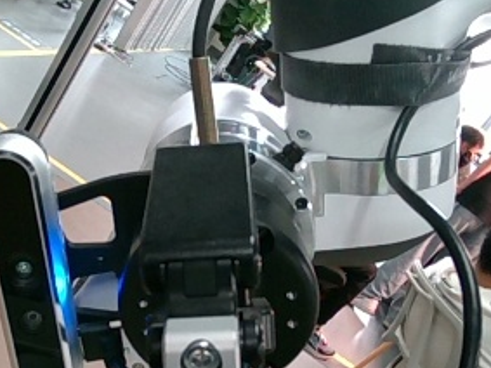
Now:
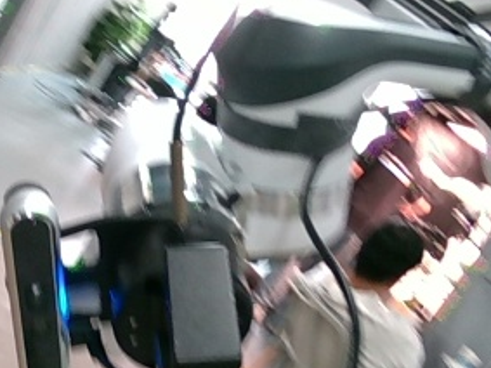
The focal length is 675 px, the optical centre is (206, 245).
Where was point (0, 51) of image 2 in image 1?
[108, 1]
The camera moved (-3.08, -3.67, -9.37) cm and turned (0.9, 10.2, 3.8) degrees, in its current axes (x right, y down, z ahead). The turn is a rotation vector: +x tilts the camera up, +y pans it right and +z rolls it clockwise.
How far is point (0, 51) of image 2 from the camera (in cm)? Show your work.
Same point in image 1: (108, 1)
Lens distortion: small
With the camera's turn undone = (108, 1) rotated by (-0.9, -10.2, -3.8) degrees = (-35, 14)
Parallax in y = 14 - 51 = -37 px
Pixels from centre = 14 - 245 = -231 px
Depth = (focal length * move down - pixels from centre * move ahead) / parallax = (675 * (-3.67) - (-231) * (-9.37)) / (-37) = (-2477.25 - 2164.47) / (-37) = -4641.72 / (-37) = 125.5 cm
